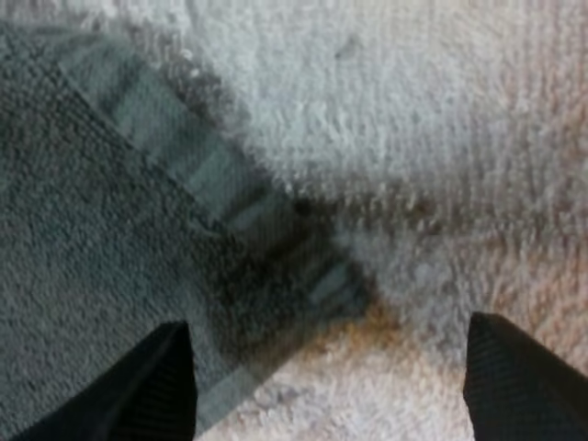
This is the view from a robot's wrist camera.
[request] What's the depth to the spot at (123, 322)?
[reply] Approximately 17.4 cm
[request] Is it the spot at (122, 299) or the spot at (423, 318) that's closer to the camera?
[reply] The spot at (423, 318)
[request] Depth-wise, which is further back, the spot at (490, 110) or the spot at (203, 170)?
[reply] The spot at (203, 170)
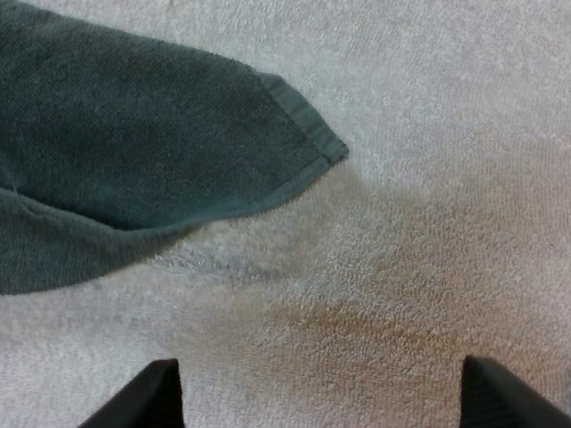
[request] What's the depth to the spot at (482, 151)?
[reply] Approximately 32.0 cm
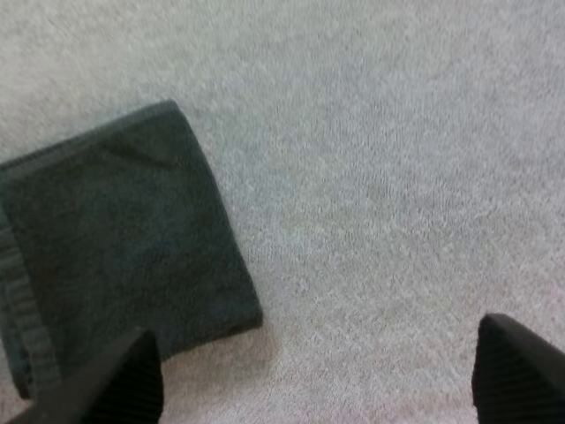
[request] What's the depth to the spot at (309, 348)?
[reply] Approximately 34.1 cm
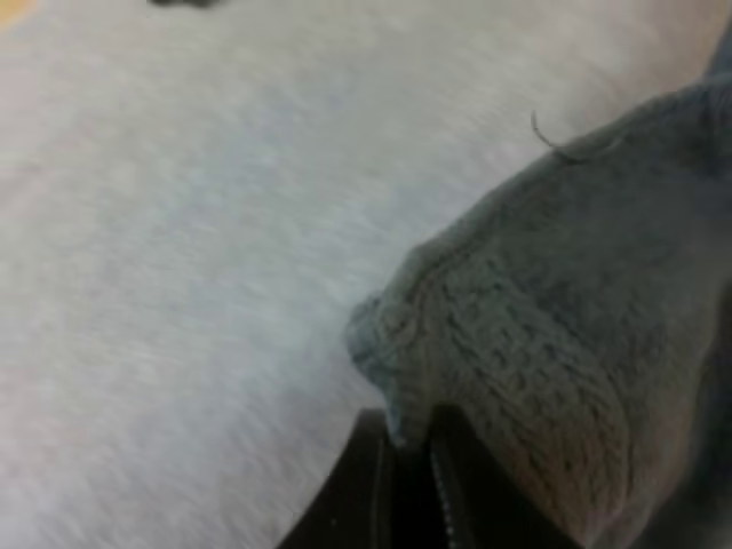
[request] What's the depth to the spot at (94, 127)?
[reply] Approximately 41.3 cm
